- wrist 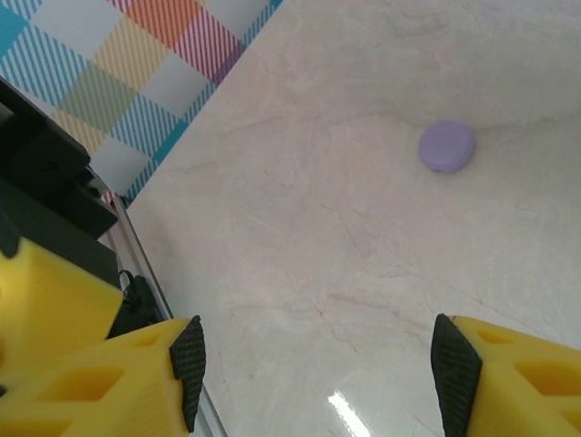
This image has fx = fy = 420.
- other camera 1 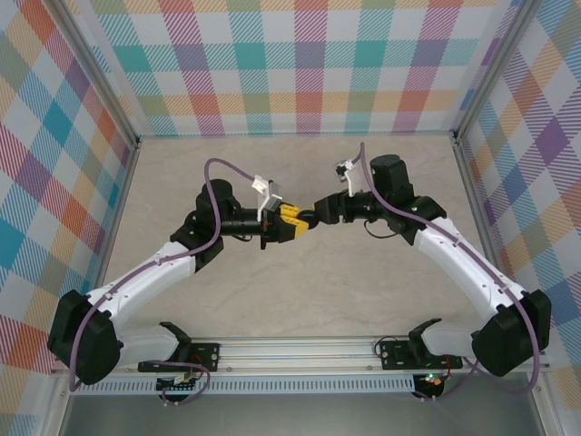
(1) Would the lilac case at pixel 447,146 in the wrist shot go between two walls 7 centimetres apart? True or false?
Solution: True
